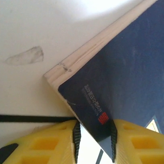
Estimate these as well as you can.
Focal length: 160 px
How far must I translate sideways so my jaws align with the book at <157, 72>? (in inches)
right 1.7
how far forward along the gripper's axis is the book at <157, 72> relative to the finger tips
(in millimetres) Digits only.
27
